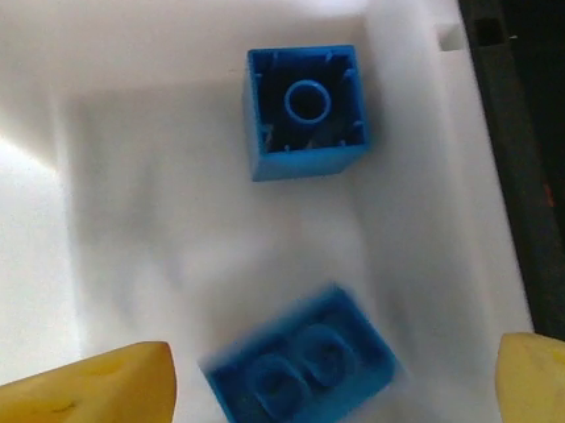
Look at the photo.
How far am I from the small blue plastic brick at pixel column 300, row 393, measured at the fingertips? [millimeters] 62
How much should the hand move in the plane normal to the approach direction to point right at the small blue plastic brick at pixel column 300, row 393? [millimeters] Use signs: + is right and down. [-9, 49]
